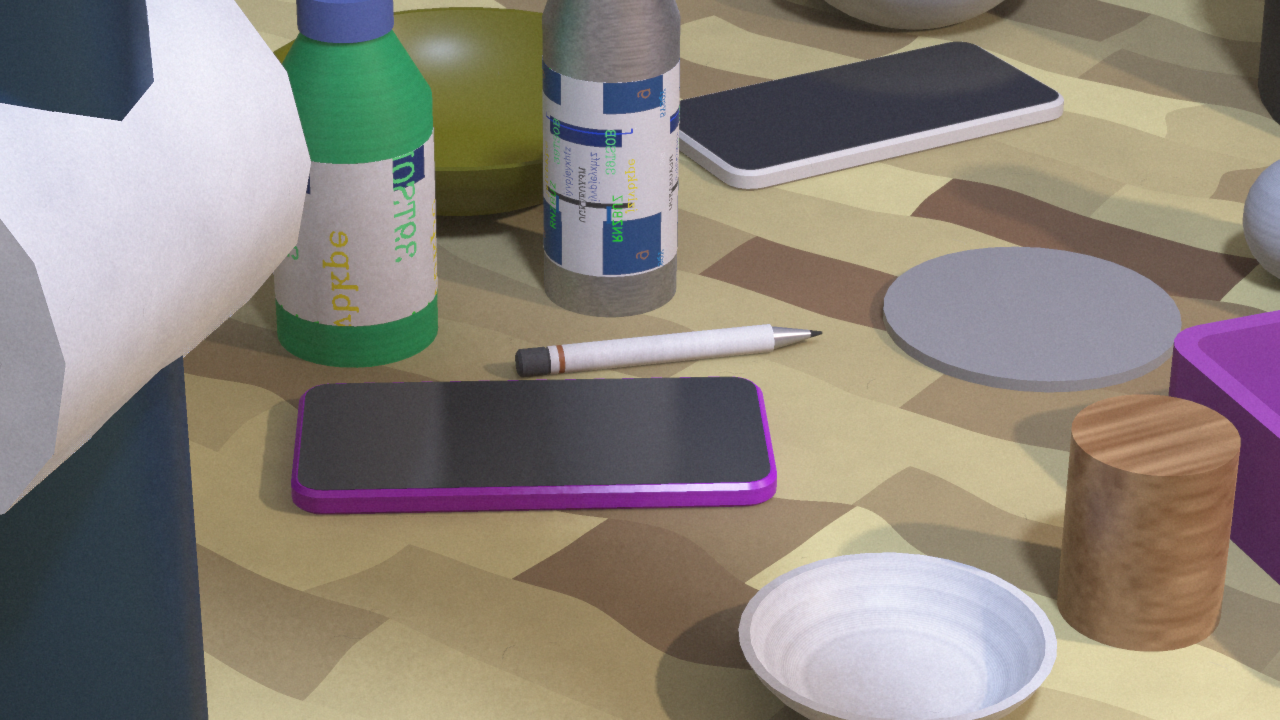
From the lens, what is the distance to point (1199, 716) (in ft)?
2.649

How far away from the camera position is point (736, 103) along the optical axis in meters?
1.149

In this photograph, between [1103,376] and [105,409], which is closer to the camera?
[105,409]

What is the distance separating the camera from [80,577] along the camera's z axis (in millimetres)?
619

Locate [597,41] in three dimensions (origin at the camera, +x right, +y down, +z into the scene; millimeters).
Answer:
(-13, -101, 964)

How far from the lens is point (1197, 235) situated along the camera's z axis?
1.069 m

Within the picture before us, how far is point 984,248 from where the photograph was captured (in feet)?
3.441

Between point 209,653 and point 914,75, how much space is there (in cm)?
45.1

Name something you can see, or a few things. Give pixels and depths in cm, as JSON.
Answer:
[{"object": "bottle", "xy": [360, 193], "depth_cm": 94.9}]

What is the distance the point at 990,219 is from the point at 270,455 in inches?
11.50

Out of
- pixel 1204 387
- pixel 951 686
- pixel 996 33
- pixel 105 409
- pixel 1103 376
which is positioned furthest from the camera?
pixel 996 33

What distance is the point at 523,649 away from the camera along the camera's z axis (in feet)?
2.734

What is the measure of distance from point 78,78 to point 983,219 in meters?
0.553

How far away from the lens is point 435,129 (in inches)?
44.70

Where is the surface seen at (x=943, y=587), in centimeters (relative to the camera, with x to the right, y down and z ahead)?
(8.3, 6.3, 83.9)

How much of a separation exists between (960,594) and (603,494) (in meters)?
0.118

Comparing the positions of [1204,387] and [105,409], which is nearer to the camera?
[105,409]

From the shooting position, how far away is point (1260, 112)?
1166 millimetres
